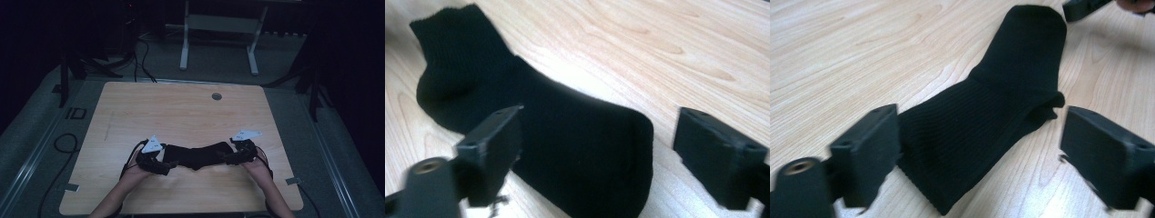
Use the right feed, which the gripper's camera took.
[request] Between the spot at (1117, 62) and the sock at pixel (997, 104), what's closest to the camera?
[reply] the sock at pixel (997, 104)
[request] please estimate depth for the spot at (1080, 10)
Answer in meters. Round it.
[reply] 0.18 meters
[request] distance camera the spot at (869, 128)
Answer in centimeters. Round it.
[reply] 7 centimeters
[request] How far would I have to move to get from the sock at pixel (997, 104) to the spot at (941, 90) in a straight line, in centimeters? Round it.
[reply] 6 centimeters
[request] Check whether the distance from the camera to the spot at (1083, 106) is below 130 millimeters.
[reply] no
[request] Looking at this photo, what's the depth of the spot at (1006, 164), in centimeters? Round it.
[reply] 15 centimeters
